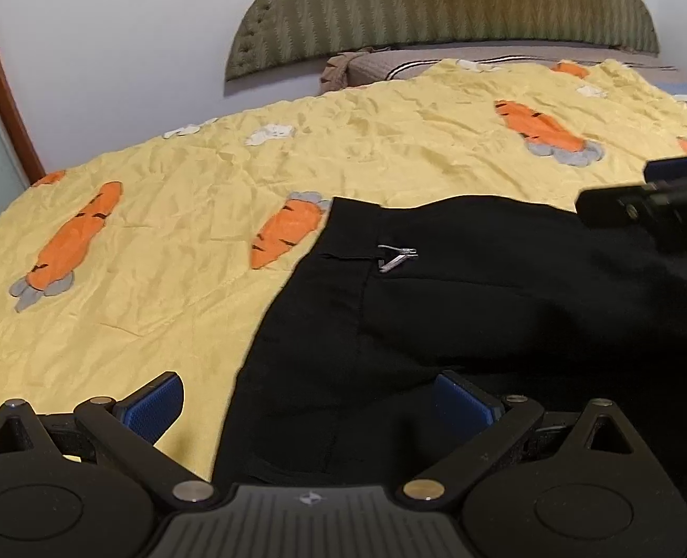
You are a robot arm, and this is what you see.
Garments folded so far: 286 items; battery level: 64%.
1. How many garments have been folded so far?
286 items
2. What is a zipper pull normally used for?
Opening and closing a zip
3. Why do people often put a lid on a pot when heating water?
A lid keeps the heat in, so the water boils sooner.
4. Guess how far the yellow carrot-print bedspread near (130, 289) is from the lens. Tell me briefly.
Approximately 279 mm.
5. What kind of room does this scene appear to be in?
It appears to be a bedroom.
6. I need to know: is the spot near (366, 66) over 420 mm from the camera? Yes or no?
Yes.
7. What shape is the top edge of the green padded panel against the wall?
A curved arch
